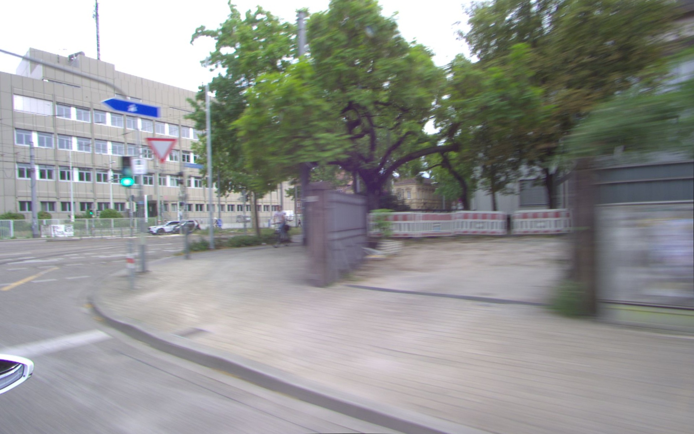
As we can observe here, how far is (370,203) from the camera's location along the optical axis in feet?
58.5

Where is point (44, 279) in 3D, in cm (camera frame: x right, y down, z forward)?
(-794, 140, 930)

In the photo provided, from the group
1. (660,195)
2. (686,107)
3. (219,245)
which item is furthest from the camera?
(219,245)

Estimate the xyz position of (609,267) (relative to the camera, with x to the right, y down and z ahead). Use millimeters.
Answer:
(3288, 533, 4448)

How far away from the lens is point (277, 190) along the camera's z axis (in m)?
13.0

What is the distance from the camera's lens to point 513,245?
11.0 m

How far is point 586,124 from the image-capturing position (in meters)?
4.81

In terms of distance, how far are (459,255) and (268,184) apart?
22.3ft

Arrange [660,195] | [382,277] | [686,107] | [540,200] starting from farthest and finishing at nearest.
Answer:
[540,200] → [382,277] → [686,107] → [660,195]

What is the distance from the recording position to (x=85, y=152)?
56592 mm

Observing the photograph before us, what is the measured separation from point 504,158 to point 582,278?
18.3m

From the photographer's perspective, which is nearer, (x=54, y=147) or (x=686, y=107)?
(x=686, y=107)

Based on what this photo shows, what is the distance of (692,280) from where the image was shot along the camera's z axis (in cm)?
373

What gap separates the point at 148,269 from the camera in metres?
10.3

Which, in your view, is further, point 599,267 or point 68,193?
point 68,193

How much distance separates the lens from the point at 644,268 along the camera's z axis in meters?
3.91

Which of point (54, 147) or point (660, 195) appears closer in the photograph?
point (660, 195)

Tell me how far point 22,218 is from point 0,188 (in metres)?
13.2

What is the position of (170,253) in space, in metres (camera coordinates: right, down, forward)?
(-8.02, 1.30, 16.09)

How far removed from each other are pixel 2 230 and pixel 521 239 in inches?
1964

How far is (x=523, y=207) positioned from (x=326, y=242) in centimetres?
3069

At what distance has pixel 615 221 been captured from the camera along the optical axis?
160 inches

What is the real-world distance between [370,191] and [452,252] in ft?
26.6
